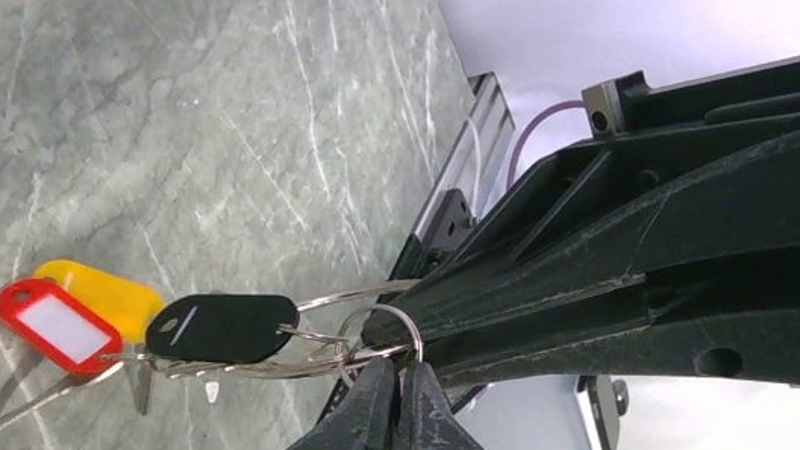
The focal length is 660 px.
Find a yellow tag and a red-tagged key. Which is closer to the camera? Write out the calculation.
Yellow tag: pixel (121, 300), depth ≈ 25.1 cm
Red-tagged key: pixel (46, 315), depth ≈ 22.5 cm
Comparison: 22.5 < 25.1
Answer: red-tagged key
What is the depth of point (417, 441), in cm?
9.5
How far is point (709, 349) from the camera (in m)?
0.144
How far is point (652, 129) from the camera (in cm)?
17.2
